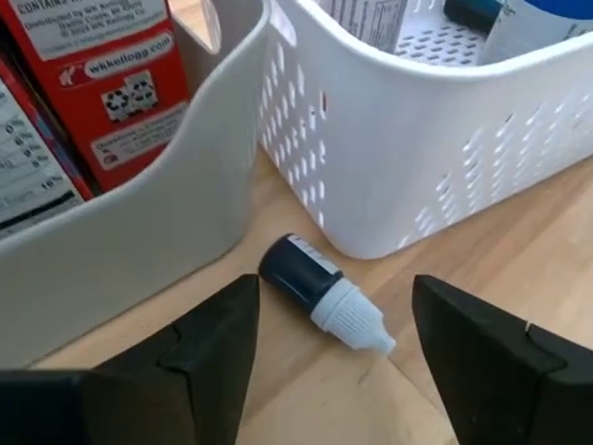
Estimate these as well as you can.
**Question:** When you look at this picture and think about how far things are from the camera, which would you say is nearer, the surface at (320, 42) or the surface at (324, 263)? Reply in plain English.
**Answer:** The closer one is the surface at (320, 42).

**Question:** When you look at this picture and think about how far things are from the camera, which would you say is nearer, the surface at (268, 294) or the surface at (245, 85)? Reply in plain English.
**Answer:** The closer one is the surface at (245, 85).

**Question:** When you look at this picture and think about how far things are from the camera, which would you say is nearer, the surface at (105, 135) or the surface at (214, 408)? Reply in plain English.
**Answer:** The closer one is the surface at (214, 408).

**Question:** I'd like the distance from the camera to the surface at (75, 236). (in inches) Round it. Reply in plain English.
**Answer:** Looks like 4 in.

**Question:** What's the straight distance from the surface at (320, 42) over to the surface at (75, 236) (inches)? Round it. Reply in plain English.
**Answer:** About 3 in, straight-line.

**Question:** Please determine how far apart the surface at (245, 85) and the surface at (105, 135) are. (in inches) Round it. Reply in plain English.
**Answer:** approx 2 in

